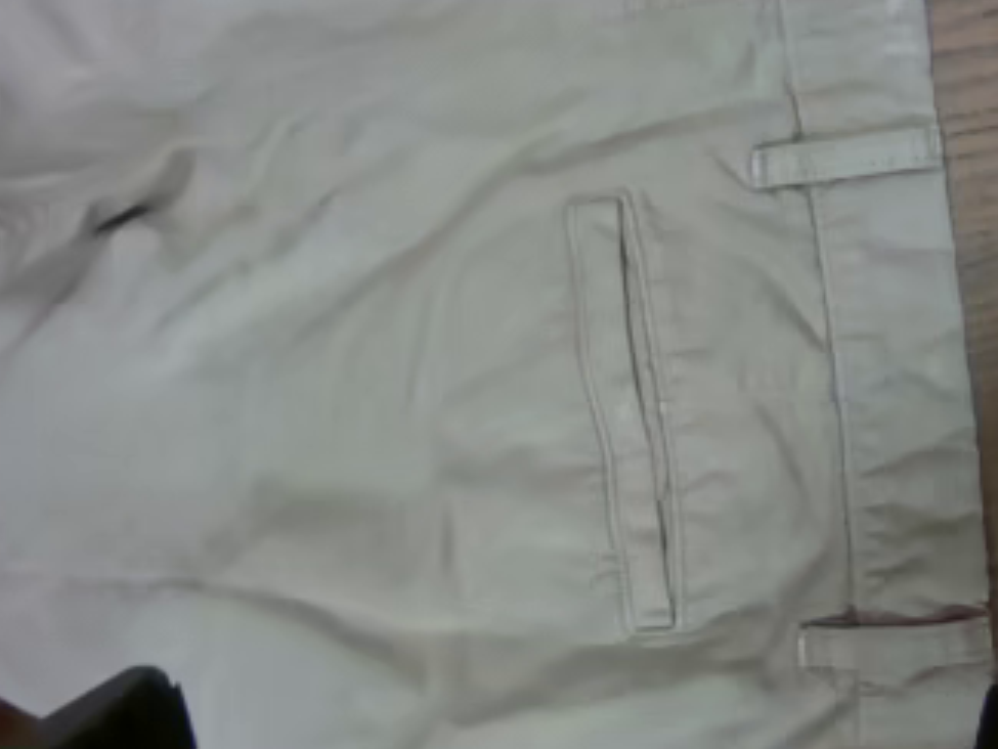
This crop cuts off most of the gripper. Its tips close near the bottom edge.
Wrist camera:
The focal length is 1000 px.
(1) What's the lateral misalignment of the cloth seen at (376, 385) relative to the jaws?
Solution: left: 0.077 meters
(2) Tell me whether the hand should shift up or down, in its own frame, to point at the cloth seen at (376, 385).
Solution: down
